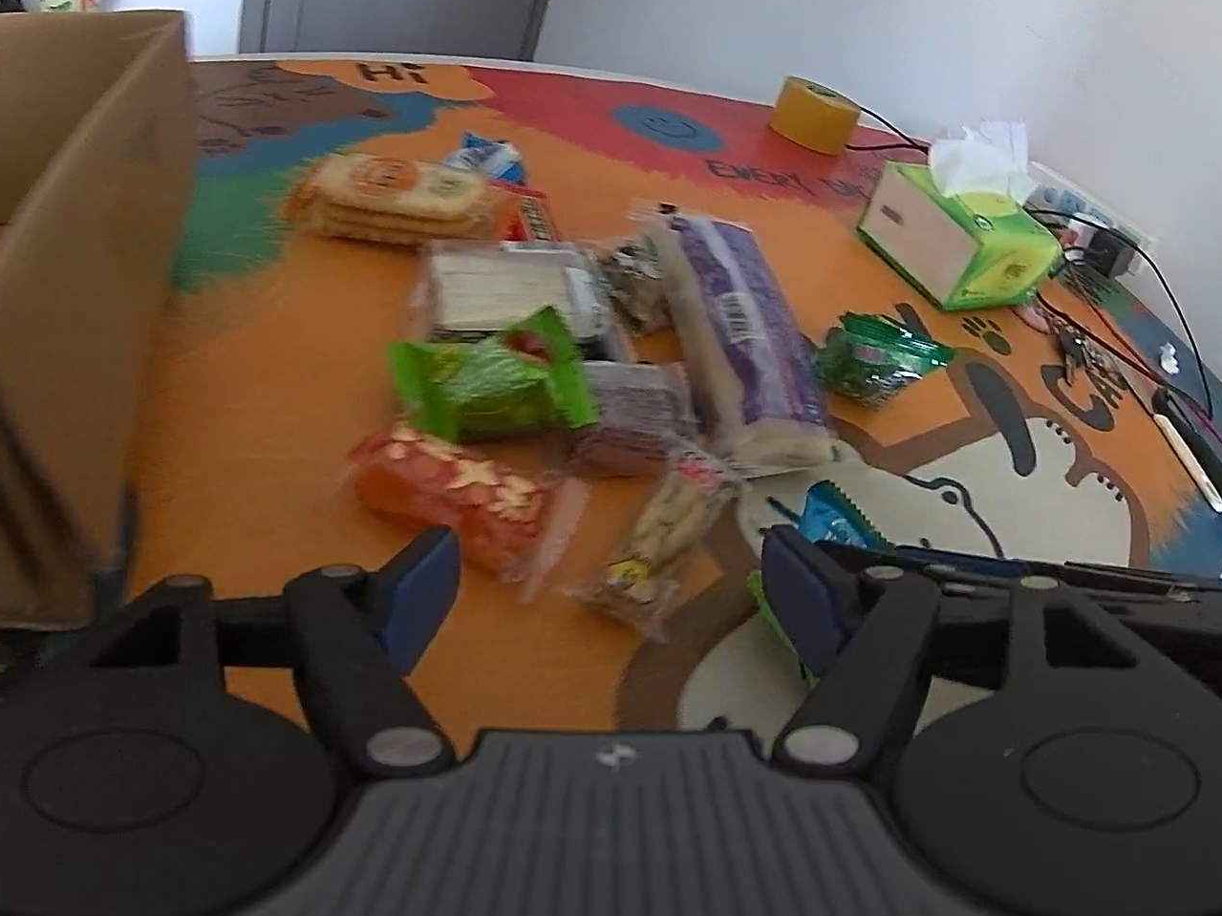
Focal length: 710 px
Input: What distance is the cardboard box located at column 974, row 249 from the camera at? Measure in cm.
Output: 39.3 cm
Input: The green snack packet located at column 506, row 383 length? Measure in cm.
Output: 5.9 cm
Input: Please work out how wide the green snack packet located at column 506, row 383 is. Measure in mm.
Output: 31 mm
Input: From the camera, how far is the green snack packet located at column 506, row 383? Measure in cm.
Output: 21.5 cm
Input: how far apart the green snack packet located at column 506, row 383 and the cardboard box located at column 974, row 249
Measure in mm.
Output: 320 mm
